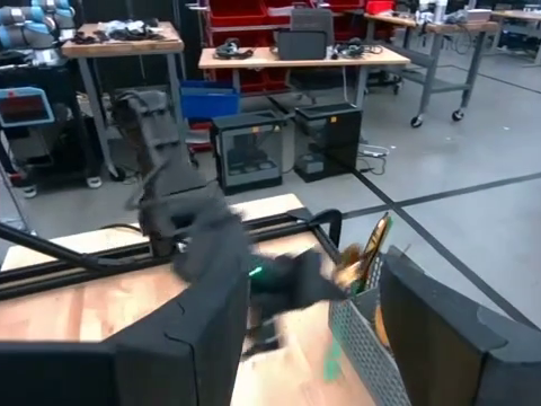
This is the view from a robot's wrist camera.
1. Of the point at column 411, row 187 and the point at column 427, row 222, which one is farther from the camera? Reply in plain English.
The point at column 411, row 187.
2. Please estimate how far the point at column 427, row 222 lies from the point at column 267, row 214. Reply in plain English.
roughly 175 centimetres
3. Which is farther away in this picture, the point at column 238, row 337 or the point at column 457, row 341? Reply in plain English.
The point at column 238, row 337 is further.
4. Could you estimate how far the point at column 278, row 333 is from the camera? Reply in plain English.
Maybe 41 centimetres.
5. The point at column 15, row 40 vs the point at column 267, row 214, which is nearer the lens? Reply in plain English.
That's the point at column 267, row 214.
